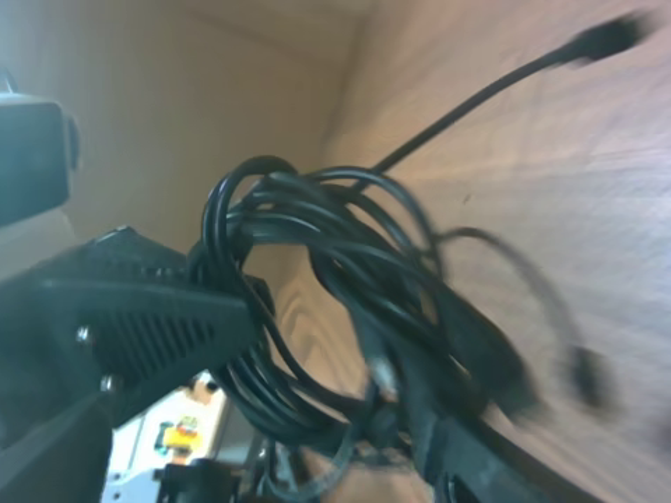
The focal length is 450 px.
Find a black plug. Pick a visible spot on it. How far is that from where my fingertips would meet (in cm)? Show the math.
Where the fingertips would meet: pixel (269, 416), depth ≈ 9.5 cm
Black plug: pixel (612, 37), depth ≈ 26.3 cm
Ahead = object depth - fingertip depth = 26.3 - 9.5 = 16.8 cm
Right of the fingertips ≈ 20.0 cm
Down from the fingertips ≈ -16.0 cm
Distance = √(ahead² + right² + down²) = √(16.8² + 20.0² + (-16.0)²) = 30.6 cm
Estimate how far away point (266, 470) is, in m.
0.551
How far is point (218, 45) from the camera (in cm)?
91.0
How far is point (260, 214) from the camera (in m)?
0.140
